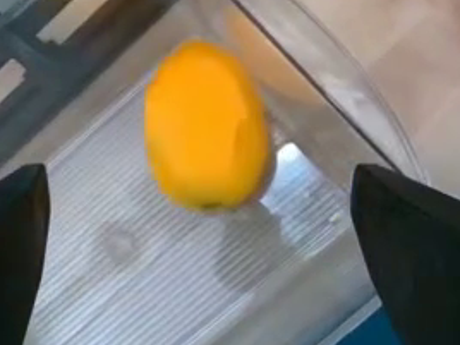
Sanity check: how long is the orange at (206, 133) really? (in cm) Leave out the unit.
7.4
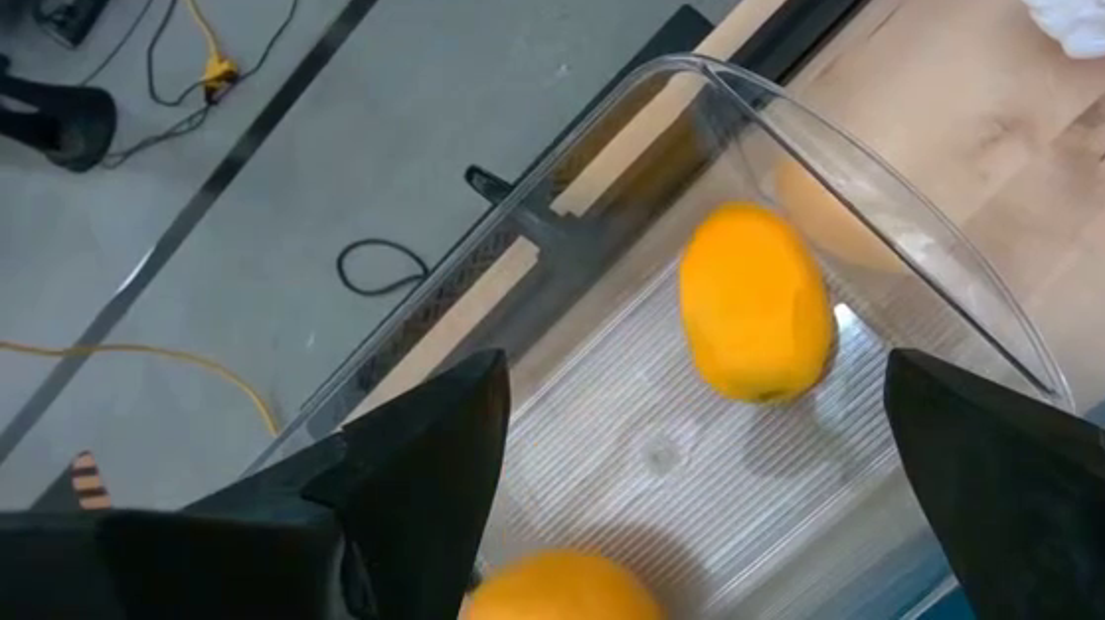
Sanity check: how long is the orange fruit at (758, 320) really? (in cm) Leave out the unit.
7.2
